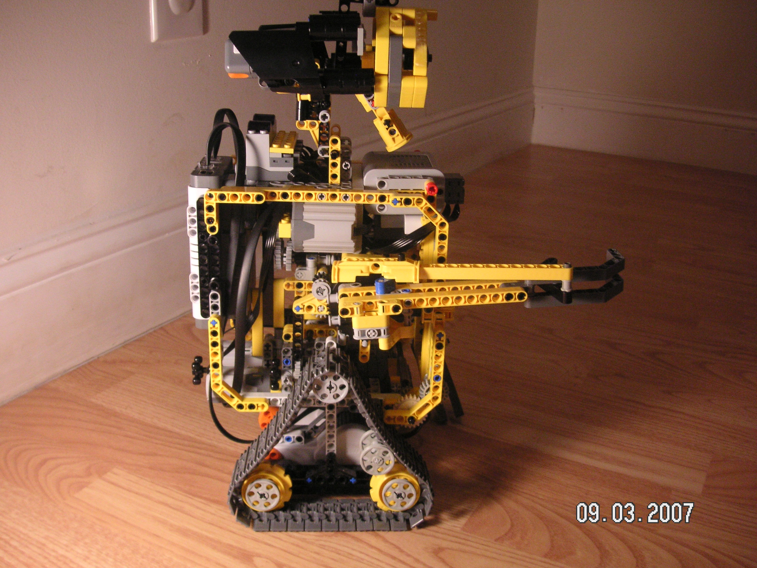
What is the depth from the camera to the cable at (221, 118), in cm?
58.6
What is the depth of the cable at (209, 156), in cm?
55.8
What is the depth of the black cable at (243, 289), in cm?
59.6
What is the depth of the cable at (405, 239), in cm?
58.2
